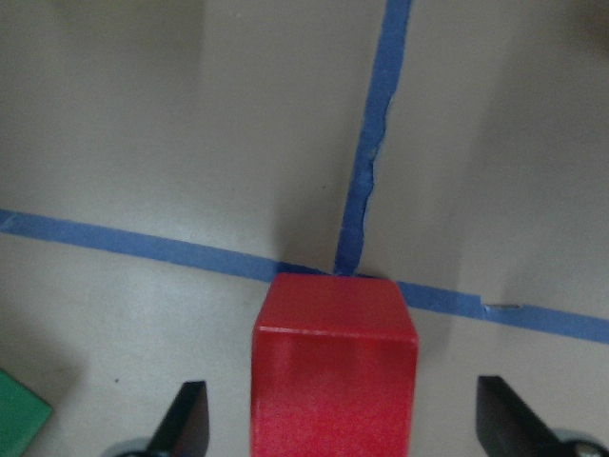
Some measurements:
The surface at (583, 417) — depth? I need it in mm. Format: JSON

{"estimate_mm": 182}

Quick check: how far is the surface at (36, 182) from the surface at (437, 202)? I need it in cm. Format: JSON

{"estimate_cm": 15.7}

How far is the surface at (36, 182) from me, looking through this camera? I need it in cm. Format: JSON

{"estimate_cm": 17.6}

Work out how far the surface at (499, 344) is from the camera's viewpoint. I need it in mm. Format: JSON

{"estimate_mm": 177}

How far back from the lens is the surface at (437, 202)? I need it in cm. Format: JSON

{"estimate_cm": 16.7}

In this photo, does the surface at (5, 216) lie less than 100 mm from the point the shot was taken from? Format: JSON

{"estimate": false}

